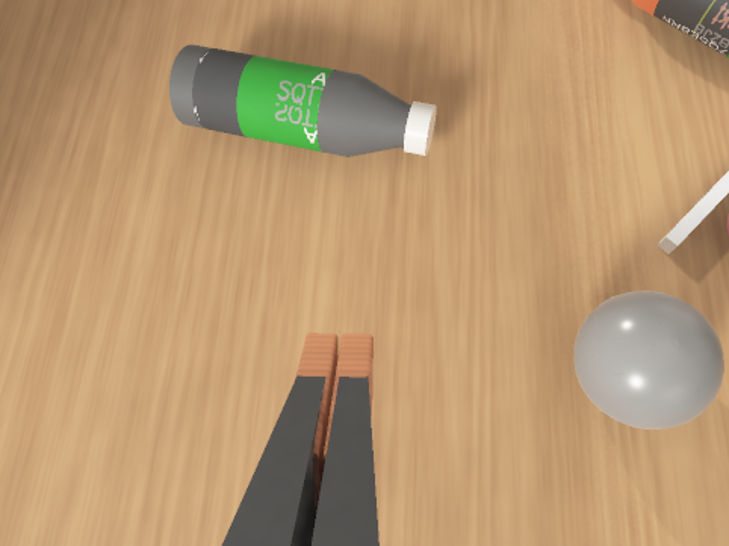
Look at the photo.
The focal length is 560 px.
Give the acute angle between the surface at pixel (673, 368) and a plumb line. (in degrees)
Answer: 71
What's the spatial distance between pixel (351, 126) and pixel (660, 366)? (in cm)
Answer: 20.2
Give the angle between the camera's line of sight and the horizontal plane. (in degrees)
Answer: 69
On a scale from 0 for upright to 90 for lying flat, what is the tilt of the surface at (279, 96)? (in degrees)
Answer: 64
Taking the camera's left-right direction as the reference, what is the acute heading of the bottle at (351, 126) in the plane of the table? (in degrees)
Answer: 15
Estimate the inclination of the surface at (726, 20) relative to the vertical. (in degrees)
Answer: 17
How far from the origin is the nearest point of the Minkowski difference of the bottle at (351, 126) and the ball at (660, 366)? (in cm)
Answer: 13.1
